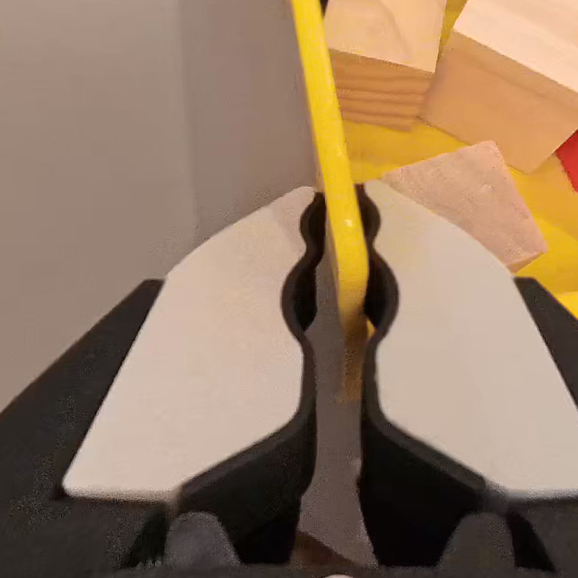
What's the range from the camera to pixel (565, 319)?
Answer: 83 millimetres.
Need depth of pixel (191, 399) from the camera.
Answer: 77 millimetres.
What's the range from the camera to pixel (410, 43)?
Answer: 170 millimetres.
